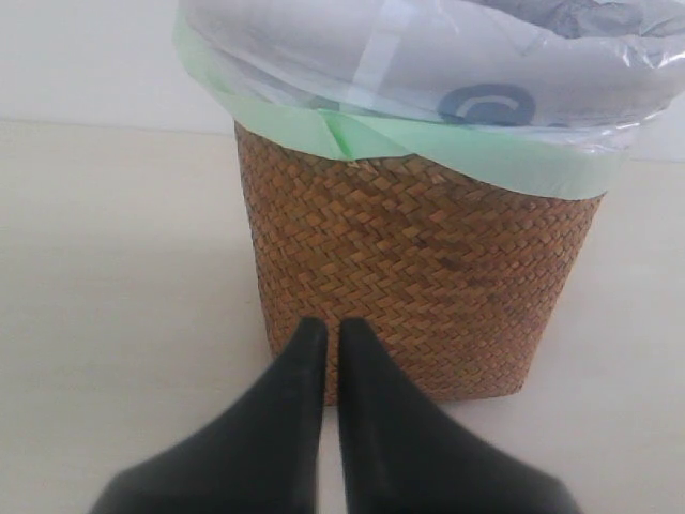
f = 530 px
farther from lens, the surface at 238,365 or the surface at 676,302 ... surface at 676,302
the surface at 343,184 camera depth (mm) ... 177
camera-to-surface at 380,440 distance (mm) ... 68
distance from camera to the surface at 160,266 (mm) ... 365
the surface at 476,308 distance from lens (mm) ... 208
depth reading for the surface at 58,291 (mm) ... 333
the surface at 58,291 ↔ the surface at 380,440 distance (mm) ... 322
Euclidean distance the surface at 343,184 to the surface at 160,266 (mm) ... 230
